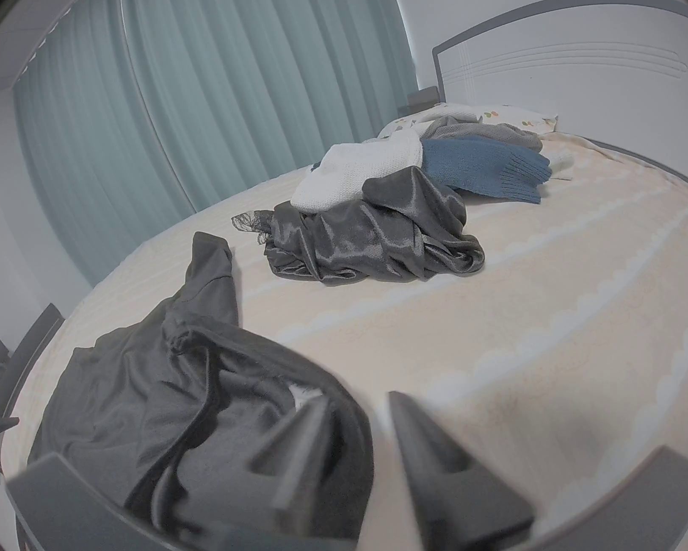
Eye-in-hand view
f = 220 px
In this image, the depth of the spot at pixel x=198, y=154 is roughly 118.5 cm.
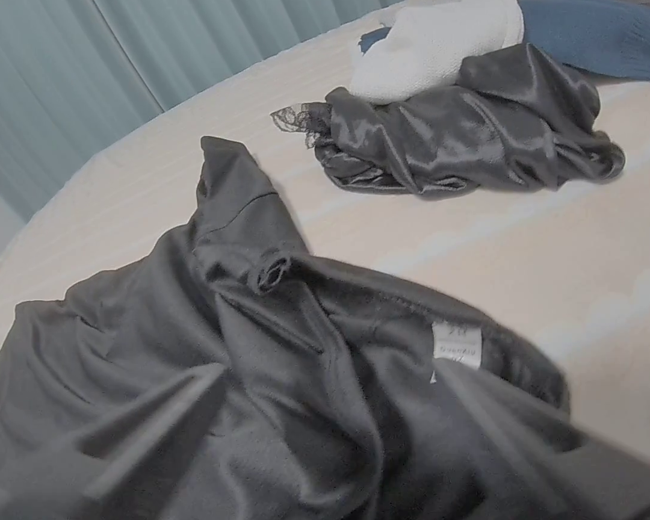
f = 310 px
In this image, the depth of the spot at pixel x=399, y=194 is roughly 21.5 cm.
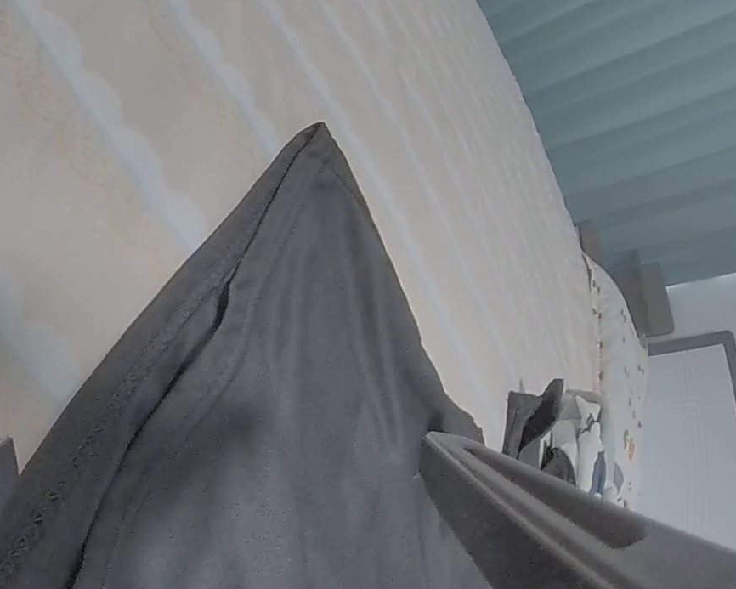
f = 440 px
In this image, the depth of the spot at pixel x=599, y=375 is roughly 111.2 cm.
